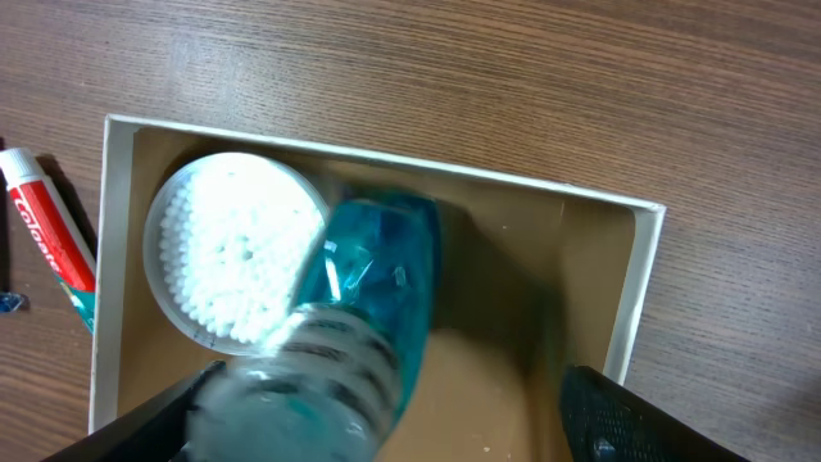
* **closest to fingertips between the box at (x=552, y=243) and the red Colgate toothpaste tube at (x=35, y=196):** box
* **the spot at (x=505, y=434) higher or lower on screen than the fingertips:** lower
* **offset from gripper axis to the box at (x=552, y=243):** right by 7.9 cm, down by 3.1 cm
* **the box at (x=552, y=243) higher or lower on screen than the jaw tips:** higher
